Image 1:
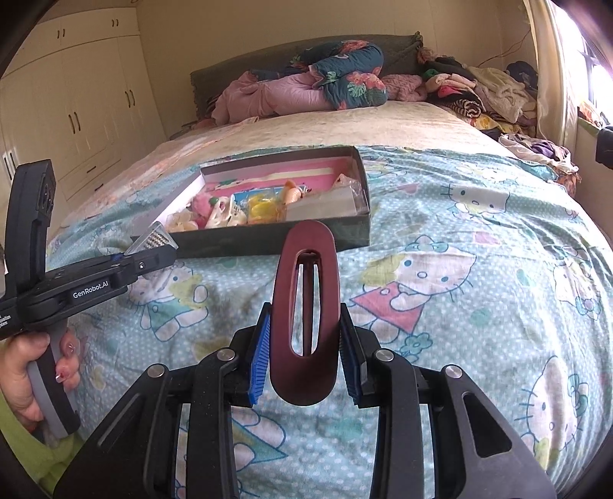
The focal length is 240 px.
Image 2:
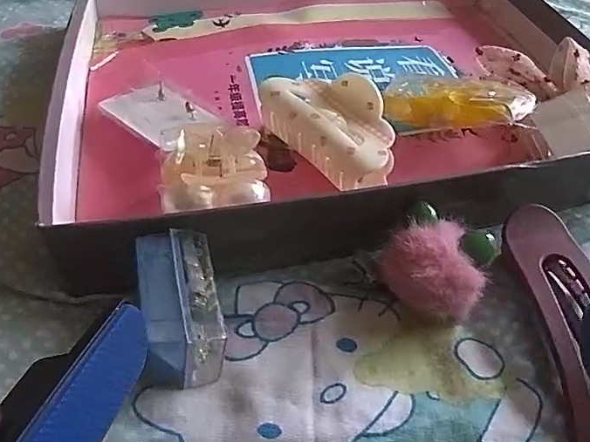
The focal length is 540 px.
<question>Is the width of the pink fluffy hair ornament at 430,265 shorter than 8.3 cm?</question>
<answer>yes</answer>
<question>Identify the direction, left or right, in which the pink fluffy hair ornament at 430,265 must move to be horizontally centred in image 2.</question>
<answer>left</answer>
